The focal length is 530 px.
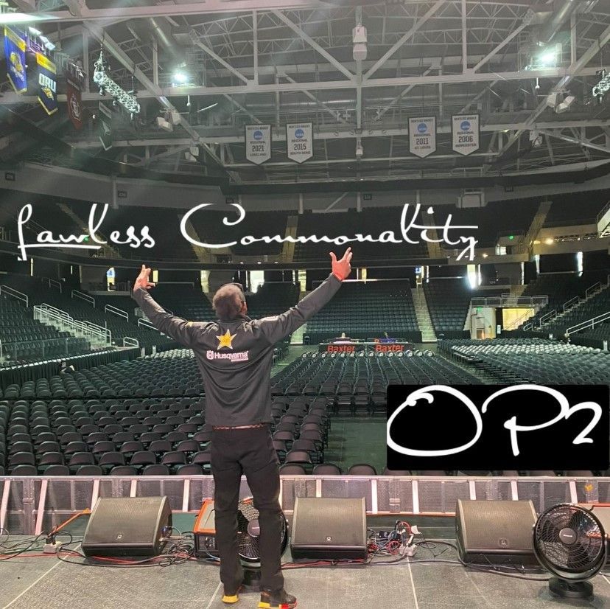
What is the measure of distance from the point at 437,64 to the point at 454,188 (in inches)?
572

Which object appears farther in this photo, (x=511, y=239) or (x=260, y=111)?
(x=511, y=239)

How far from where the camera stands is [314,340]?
112ft

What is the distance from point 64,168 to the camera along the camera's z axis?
31203mm

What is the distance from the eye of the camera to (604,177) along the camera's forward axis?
35.2 metres

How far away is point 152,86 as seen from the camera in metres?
17.2

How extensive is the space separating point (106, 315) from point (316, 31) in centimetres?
1982

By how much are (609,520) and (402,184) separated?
30.8 meters

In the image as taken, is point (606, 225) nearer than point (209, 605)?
No

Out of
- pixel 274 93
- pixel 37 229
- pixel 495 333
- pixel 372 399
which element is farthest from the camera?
pixel 495 333

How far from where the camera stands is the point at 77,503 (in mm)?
4469

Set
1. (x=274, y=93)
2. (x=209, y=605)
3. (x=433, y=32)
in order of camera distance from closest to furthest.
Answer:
(x=209, y=605) < (x=433, y=32) < (x=274, y=93)

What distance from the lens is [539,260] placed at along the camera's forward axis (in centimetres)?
3703

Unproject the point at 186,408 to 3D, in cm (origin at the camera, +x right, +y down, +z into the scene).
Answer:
(-237, 207, 1066)

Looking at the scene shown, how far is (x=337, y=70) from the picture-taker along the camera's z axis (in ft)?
77.0

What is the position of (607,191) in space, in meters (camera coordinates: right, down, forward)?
(19.95, -7.46, 35.09)

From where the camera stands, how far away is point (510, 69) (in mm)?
22547

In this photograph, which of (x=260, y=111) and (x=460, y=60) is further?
(x=260, y=111)

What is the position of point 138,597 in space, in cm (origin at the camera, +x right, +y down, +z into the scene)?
(-96, 169, 307)

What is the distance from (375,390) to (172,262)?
25.6m

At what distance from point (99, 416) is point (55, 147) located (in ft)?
58.5

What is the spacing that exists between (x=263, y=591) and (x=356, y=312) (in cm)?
3454

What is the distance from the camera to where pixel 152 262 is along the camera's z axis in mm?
35438
